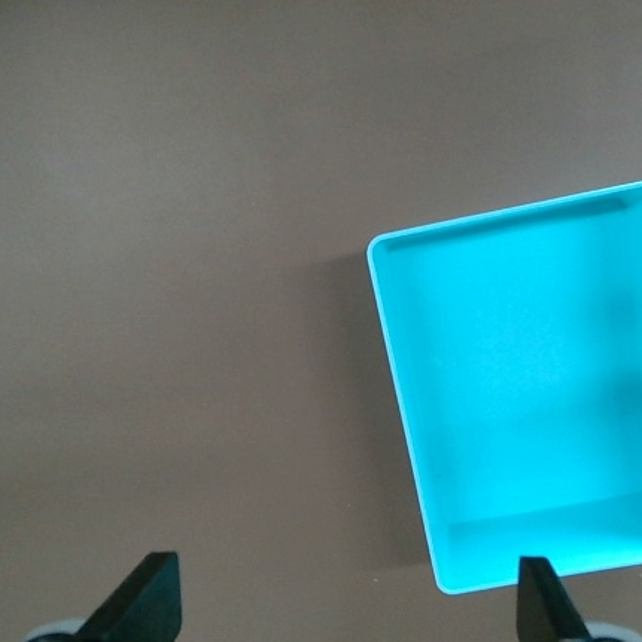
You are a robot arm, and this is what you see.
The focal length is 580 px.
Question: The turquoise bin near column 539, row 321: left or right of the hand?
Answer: Right!

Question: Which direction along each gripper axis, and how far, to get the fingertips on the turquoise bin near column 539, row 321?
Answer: Right by 155mm, up by 52mm and forward by 393mm.

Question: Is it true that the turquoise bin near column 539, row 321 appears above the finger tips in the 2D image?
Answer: Yes.

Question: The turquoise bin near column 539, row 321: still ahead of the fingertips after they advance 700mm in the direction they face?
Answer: No.

